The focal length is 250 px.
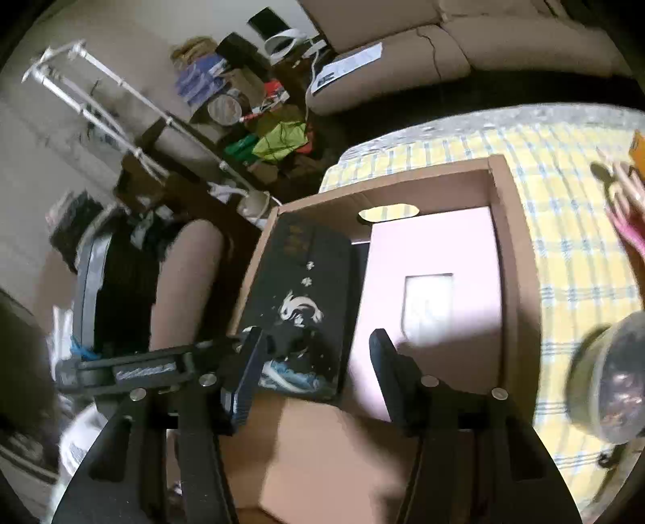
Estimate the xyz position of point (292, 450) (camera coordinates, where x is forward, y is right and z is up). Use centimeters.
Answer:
(21.2, -2.6, -19.5)

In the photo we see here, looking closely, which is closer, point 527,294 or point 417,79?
point 527,294

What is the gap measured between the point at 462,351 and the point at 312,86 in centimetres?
97.7

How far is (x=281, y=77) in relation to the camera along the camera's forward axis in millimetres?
751

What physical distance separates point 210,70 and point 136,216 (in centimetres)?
108.3

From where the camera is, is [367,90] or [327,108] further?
[327,108]

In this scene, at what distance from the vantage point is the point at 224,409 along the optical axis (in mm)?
69

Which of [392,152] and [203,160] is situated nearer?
[392,152]

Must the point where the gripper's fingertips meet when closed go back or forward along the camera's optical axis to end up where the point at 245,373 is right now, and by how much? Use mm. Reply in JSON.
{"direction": "back", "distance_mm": 45}

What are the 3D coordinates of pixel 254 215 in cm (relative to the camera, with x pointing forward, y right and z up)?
(98.2, -25.4, 21.4)

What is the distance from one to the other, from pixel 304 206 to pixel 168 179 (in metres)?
0.596

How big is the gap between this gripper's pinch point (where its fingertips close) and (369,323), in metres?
0.077

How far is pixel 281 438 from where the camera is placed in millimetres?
227

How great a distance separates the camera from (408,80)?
1.867 ft

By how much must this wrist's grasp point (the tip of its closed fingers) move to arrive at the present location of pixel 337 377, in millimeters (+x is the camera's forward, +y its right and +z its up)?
(52, 15, -49)

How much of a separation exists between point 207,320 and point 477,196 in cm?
71.0

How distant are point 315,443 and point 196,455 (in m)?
0.206

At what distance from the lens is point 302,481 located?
186 millimetres

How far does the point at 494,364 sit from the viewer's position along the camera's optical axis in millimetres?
120

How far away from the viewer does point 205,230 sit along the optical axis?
0.697 metres

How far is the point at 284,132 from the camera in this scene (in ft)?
3.321

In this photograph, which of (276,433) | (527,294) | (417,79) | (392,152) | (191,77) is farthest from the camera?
(191,77)

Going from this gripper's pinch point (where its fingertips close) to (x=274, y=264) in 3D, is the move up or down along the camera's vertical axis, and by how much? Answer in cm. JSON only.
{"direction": "up", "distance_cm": 4.0}

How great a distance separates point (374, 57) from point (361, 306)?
870 mm

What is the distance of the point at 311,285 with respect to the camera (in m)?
0.213

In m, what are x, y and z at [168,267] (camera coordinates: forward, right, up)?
(0.656, -0.448, 0.003)

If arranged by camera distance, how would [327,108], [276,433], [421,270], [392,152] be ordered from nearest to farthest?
1. [421,270]
2. [276,433]
3. [392,152]
4. [327,108]
